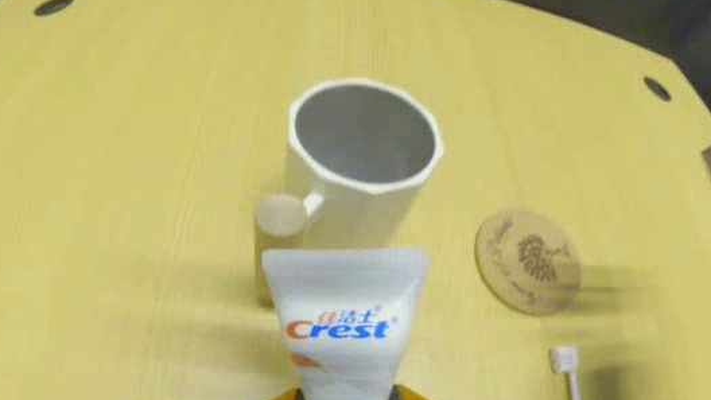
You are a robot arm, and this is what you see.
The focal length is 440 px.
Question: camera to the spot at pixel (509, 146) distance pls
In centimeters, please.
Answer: The spot at pixel (509, 146) sits about 41.8 cm away.

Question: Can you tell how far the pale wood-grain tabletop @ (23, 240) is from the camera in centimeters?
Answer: Its depth is about 26.2 cm.

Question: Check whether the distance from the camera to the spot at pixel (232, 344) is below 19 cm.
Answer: Nope

